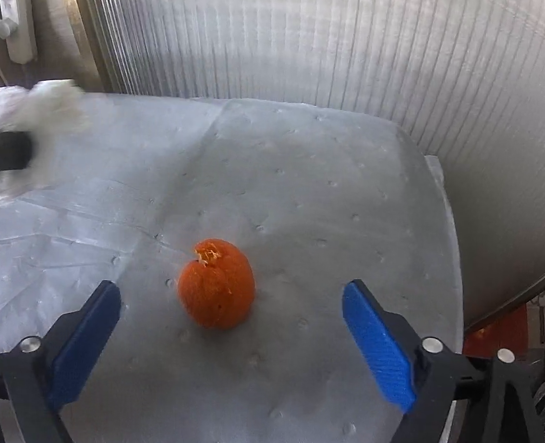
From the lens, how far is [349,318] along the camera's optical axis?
0.358ft

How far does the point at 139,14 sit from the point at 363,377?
35.0cm

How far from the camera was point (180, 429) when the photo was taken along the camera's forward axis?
3.82 inches

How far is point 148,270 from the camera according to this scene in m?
0.138

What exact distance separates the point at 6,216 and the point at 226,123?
179mm

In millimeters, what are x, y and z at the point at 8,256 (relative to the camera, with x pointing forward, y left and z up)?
(130, 164, -26)

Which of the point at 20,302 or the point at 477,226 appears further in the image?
the point at 477,226

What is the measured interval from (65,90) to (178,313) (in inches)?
5.14

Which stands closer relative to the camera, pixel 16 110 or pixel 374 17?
pixel 16 110

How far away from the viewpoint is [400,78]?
233mm

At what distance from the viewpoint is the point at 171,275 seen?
138 millimetres

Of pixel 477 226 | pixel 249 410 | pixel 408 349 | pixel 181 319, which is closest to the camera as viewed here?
pixel 408 349

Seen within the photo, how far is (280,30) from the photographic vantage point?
0.750ft

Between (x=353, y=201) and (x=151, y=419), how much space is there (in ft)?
0.506

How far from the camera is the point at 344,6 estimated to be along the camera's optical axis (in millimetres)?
195

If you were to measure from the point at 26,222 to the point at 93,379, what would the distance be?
0.384 ft

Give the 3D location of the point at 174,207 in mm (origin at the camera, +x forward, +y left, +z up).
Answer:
(161, 56, 8)

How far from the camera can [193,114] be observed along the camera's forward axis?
0.211 metres

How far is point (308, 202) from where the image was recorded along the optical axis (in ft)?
0.551

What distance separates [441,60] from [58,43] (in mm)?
455

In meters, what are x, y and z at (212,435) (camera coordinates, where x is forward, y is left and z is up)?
(0.097, 0.021, -0.089)

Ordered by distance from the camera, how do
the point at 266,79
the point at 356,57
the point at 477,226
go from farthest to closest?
the point at 477,226 > the point at 266,79 > the point at 356,57
